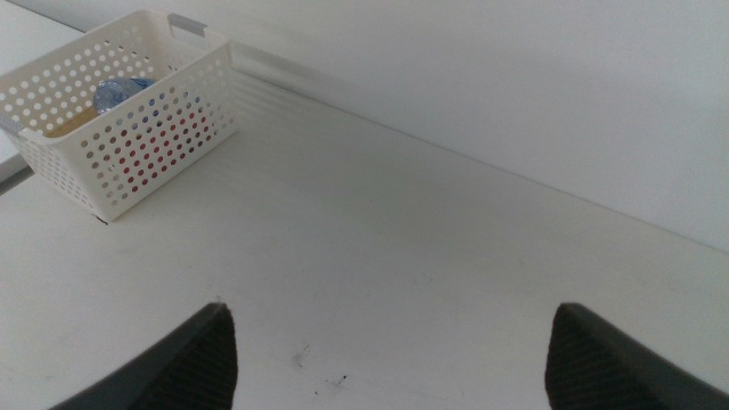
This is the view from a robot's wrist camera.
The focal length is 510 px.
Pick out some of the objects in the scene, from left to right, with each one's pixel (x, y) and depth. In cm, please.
clear plastic bottle: [112, 92]; 64.6 cm
white plastic basket: [114, 161]; 59.7 cm

